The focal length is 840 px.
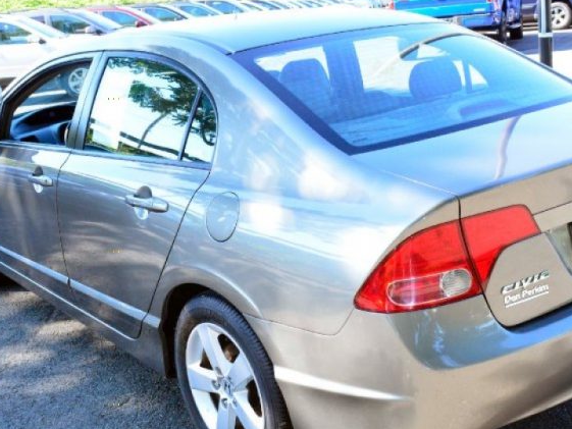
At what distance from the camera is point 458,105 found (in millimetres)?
3185

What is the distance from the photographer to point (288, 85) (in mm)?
3097

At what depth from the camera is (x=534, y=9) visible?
73.5 feet

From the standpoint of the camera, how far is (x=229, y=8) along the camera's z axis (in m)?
24.1

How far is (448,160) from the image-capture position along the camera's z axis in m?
2.66

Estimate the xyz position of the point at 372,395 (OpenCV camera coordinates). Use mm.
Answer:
(256, 535, 2487)

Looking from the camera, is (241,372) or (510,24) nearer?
(241,372)

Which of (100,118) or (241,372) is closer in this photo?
(241,372)

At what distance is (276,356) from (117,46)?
1776 mm

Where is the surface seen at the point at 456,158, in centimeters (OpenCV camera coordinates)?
(54, -18, 267)

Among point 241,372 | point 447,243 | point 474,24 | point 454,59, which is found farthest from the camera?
point 474,24

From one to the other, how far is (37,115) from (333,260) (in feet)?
10.9

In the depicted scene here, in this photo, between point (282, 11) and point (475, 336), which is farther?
point (282, 11)

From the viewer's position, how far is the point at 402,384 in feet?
7.96

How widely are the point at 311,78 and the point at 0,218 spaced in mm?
2342

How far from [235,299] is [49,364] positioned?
6.02 feet

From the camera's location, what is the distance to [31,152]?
170 inches

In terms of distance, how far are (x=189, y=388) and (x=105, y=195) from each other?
885mm

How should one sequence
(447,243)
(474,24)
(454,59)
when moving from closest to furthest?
(447,243)
(454,59)
(474,24)

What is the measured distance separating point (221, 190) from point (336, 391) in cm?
84

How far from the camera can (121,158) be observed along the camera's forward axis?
11.8 ft

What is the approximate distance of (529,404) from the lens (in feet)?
8.39

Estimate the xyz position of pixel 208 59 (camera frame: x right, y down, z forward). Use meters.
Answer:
(-0.30, -0.60, 3.26)
